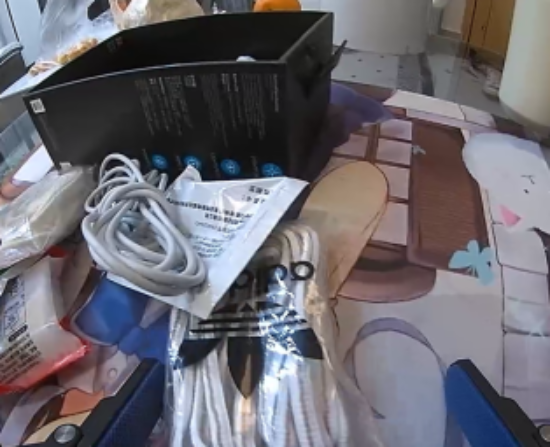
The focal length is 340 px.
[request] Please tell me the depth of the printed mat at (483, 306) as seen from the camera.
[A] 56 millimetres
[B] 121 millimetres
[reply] B
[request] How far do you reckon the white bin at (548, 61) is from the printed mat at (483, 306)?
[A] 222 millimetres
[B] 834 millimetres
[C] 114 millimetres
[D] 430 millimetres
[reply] A
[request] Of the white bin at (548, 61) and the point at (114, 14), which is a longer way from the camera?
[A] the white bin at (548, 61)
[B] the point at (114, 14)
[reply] B
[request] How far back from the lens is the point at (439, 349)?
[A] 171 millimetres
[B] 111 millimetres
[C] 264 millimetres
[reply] B
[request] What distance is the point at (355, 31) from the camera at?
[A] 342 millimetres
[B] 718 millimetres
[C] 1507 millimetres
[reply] A
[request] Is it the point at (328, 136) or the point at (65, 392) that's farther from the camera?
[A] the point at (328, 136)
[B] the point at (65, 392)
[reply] A
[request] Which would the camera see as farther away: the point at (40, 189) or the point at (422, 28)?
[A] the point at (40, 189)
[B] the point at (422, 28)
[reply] B
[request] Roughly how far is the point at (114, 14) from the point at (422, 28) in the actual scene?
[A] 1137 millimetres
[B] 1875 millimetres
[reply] A
